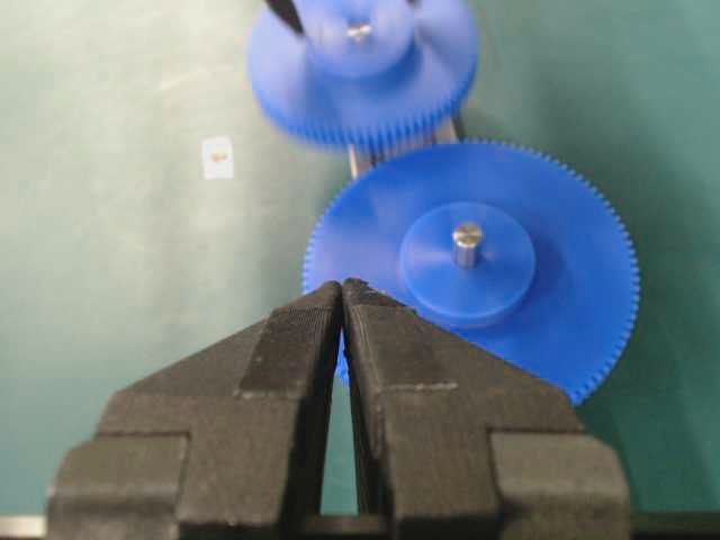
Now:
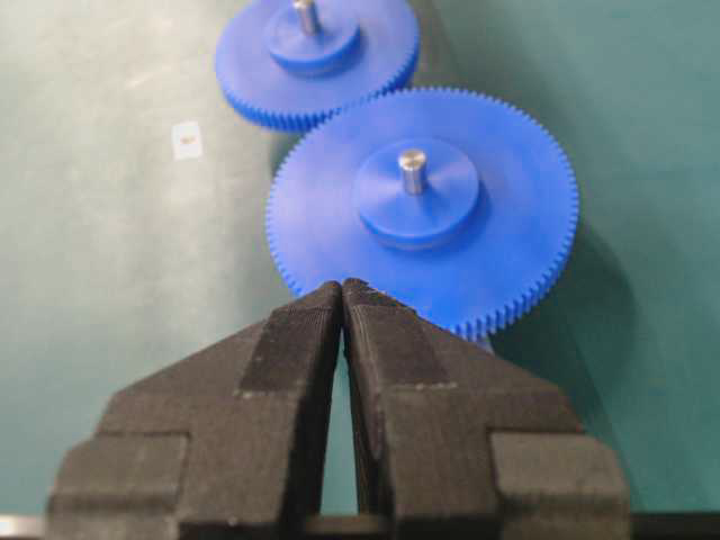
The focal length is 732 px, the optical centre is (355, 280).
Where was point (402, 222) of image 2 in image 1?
[450, 298]
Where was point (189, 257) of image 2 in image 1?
[214, 290]
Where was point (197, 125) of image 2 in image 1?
[230, 141]
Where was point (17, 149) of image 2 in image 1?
[37, 147]
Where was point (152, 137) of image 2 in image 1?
[181, 150]
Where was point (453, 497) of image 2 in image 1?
on the gripper
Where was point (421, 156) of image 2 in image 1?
[478, 233]
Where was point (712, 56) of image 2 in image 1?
out of view
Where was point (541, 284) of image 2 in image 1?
[594, 382]
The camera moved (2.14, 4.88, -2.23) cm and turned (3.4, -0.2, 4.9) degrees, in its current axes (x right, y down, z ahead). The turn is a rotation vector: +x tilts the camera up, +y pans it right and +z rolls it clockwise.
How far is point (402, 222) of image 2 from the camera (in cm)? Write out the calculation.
In image 1: (450, 298)
Lens distortion: small
With the camera's turn undone = (450, 298) rotated by (-3.4, 0.2, -4.9) degrees = (456, 333)
Shift in y = 333 - 222 = 111 px
Pixels from centre = 333 - 280 = 53 px
Depth = (focal length · move down - pixels from centre · move ahead) / shift = (732 · 4.88 - 53 · (-2.23)) / 111 = (3572.16 - (-118.19)) / 111 = 3690.35 / 111 = 33.2 cm
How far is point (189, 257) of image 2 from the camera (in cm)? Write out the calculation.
In image 1: (214, 290)
Lens distortion: small
With the camera's turn undone = (214, 290) rotated by (-3.4, 0.2, -4.9) degrees = (219, 345)
Shift in y = 345 - 257 = 88 px
Pixels from centre = 345 - 280 = 65 px
Depth = (focal length · move down - pixels from centre · move ahead) / shift = (732 · 4.88 - 65 · (-2.23)) / 88 = (3572.16 - (-144.95)) / 88 = 3717.11 / 88 = 42.2 cm
